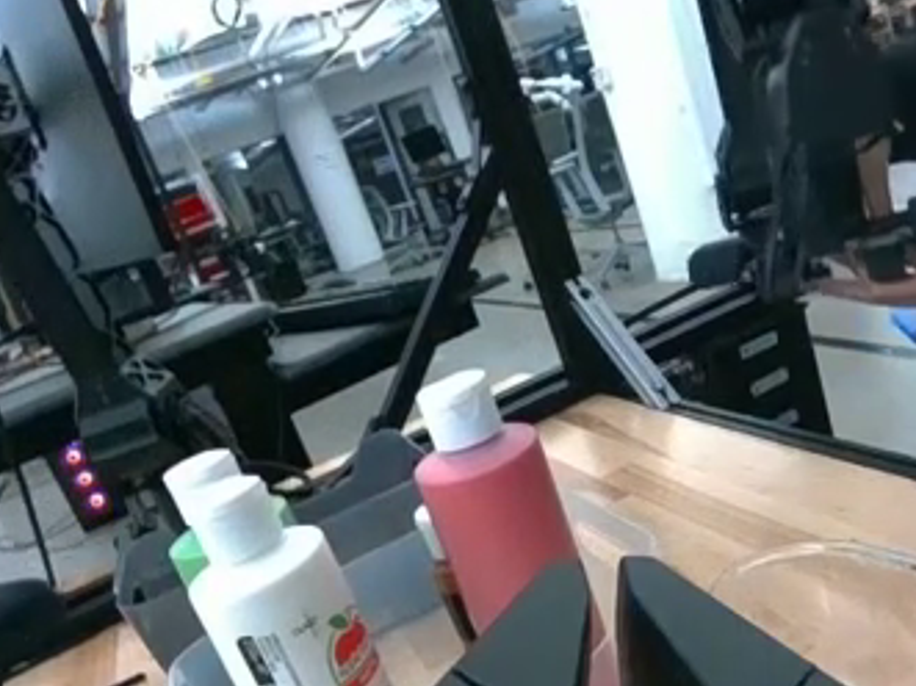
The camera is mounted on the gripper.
Q1. Tell me if the tool tip is pointed at the white cap @ (231, 513) with no more than 5.1 centimeters of miss.
A1. No.

Q2. To aim at the white bottle @ (275, 604), where should the TCP go, across and up or down? I need it in centimeters. Just the number. Use signs: + is right and up.
A2. -9.6, -10.8

Q3. How far does the hand have to reach forward to get level with the white bottle @ (275, 604)? I need it in centimeters. Just the number.
A3. 17.8

Q4. what is distance of the white cap @ (231, 513) to the camera
I need it in centimeters. Just the number.
A4. 29.3

